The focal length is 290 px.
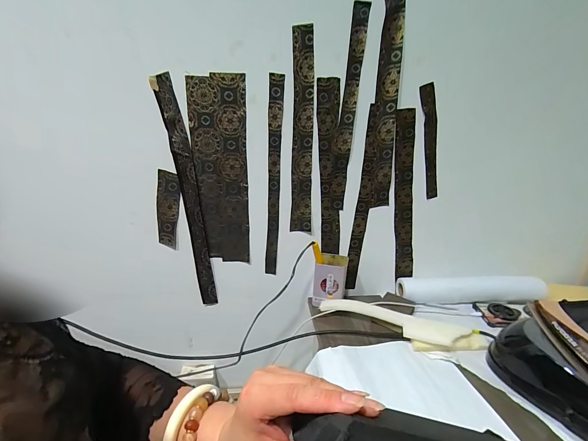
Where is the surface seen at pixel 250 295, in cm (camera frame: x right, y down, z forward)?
(-11.1, 19.2, 74.5)

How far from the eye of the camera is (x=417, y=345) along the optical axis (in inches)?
22.49

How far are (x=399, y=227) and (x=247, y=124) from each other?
42.8 centimetres

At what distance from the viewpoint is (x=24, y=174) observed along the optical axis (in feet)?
2.186

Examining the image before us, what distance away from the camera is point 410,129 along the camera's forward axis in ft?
2.069

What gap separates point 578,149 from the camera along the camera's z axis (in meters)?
0.627

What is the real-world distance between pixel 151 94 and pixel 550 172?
34.59 inches

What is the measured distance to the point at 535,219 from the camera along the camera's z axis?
721mm

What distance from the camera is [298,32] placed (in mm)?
562

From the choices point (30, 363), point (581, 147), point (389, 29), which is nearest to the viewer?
point (30, 363)

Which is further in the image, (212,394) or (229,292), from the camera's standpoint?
(229,292)

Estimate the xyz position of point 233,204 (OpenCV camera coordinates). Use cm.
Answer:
(-13.6, -3.7, 65.9)

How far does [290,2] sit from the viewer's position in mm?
432

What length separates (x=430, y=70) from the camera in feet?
1.940

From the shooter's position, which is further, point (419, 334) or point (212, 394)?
point (419, 334)

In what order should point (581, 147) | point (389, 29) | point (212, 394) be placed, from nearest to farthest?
1. point (212, 394)
2. point (389, 29)
3. point (581, 147)

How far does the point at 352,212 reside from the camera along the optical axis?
68.6cm

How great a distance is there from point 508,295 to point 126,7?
108.2 centimetres

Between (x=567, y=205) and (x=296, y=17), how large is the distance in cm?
73.7

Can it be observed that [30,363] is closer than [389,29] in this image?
Yes

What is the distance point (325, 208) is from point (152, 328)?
53.3 centimetres

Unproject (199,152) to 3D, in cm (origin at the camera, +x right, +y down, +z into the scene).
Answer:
(-20.0, -14.2, 61.7)

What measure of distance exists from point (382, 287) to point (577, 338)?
1.204 feet
